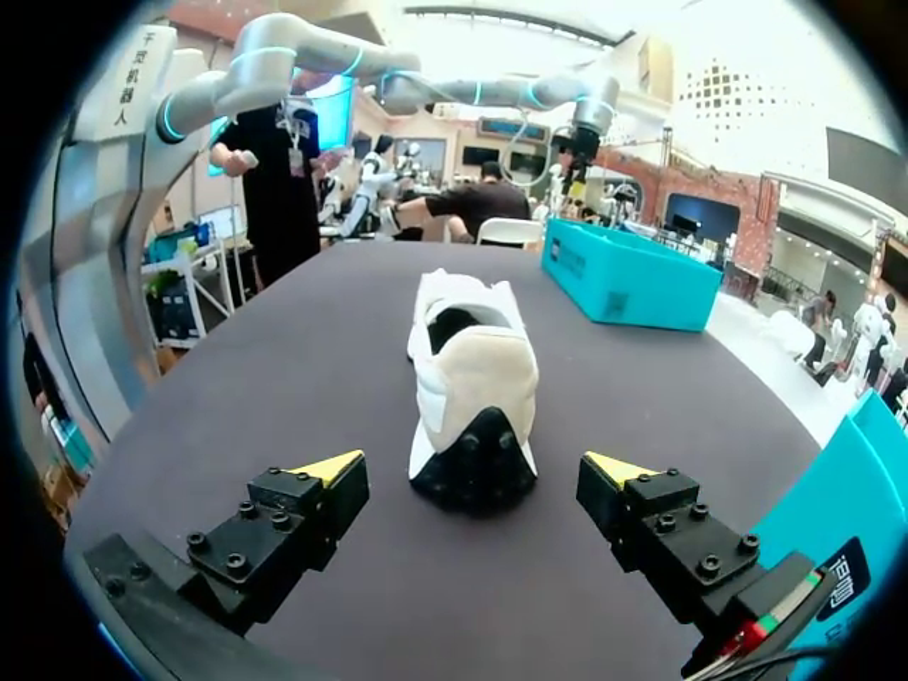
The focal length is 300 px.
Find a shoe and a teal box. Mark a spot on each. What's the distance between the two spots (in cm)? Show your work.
Shoe: pixel (468, 346), depth: about 15.2 cm
Teal box: pixel (622, 277), depth: about 44.6 cm
Difference in the image plane: about 27.5 cm
Depth difference = 44.6 - 15.2 = 29.4 cm
Straight-line distance = sqrt(difference in the image plane^2 + depth difference^2) = sqrt(27.5^2 + 29.4^2) = 40.3 cm
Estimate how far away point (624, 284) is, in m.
0.453
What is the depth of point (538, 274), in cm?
71.7
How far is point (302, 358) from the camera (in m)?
0.320
